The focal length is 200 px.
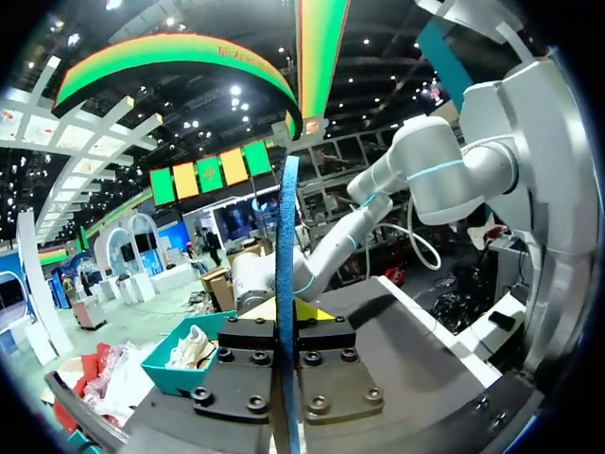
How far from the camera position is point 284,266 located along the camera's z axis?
0.292ft

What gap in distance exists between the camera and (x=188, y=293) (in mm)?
3980

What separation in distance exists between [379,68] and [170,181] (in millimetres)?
8417

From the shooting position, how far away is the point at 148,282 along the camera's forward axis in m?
4.203

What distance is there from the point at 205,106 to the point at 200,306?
539.9cm

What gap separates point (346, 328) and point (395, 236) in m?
2.603

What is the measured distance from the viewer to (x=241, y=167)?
681.5cm

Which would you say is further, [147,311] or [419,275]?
[147,311]

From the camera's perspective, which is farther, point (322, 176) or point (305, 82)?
point (305, 82)

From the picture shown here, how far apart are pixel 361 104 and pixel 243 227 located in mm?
6363

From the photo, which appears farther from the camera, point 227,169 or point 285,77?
point 227,169

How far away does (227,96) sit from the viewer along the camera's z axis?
471.9 cm

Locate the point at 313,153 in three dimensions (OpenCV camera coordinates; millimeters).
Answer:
(220, -801, 2149)

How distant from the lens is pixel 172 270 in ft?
15.627

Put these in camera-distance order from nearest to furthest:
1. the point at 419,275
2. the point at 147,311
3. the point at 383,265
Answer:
the point at 419,275
the point at 383,265
the point at 147,311

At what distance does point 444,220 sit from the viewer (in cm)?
25.9

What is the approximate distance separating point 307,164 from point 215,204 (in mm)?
5275

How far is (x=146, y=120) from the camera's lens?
12.349 ft

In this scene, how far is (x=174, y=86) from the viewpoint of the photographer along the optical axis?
11.523 ft

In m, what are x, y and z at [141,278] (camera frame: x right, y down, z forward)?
(-4.017, 1.412, 4.024)

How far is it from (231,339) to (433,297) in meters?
2.088

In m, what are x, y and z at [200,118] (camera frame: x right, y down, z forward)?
(-2.989, -3.425, 5.305)

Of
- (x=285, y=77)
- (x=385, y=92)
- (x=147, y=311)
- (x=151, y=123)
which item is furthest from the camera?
(x=385, y=92)
